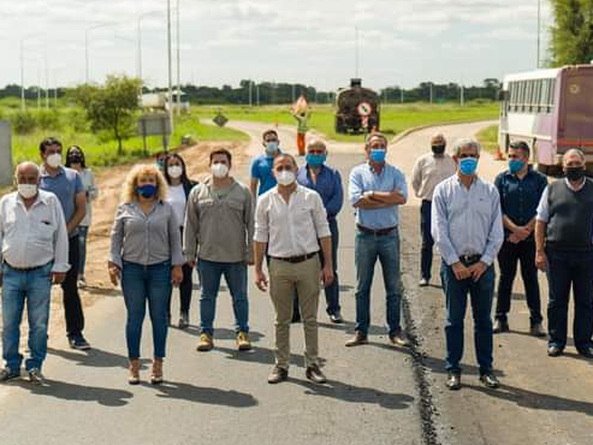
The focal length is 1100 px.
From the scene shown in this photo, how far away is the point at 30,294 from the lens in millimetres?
8971

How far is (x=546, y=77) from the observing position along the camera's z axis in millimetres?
30521

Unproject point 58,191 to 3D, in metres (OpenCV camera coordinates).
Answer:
(-2.28, -0.29, 10.54)

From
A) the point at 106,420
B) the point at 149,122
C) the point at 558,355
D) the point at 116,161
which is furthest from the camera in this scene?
the point at 116,161

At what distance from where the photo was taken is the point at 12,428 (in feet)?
24.7

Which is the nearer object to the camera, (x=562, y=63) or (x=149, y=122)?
(x=149, y=122)

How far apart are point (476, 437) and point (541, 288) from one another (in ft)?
21.0

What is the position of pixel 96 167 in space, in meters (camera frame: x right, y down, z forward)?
(-6.99, -1.92, 38.52)

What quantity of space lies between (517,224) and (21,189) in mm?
4675

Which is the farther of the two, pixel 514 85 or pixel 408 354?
pixel 514 85

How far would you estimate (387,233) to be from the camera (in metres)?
10.2

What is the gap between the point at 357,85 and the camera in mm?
61367

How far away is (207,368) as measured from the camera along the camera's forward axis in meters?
9.14

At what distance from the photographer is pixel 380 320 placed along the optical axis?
11164mm

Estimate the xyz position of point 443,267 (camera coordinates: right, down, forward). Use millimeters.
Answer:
(1206, 371, 8979)

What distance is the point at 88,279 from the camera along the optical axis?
567 inches

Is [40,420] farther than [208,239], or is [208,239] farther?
[208,239]

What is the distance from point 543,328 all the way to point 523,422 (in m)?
3.32

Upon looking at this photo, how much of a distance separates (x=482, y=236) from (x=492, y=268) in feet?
0.87

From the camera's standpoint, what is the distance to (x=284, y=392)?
831 centimetres

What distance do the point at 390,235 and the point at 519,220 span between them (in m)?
1.32

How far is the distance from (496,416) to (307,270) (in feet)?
6.44

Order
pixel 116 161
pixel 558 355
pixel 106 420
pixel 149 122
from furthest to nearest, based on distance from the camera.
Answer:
pixel 116 161 → pixel 149 122 → pixel 558 355 → pixel 106 420
